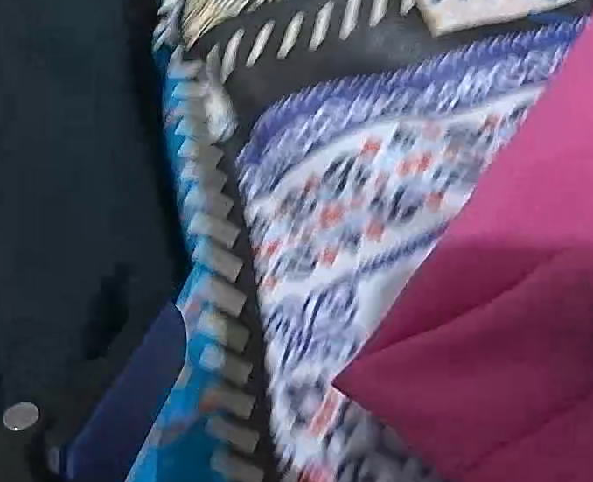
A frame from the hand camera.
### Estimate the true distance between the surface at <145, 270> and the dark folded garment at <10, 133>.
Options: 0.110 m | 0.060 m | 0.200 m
0.110 m

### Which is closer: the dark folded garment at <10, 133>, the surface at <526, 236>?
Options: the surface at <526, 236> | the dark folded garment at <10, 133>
the surface at <526, 236>

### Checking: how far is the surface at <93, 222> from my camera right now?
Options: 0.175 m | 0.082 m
0.175 m

